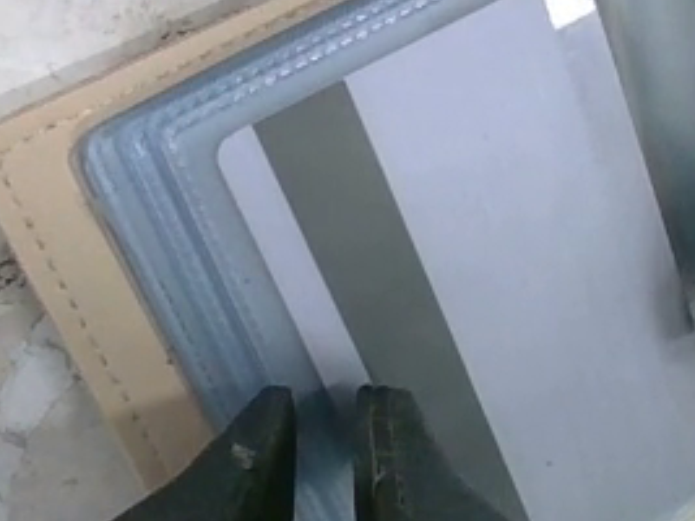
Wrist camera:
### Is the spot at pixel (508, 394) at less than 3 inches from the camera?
No

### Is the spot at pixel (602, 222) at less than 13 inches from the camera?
Yes

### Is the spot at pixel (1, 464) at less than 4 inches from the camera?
No

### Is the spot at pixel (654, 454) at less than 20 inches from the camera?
Yes

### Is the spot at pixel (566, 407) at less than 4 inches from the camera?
No

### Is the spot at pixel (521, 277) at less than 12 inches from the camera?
Yes

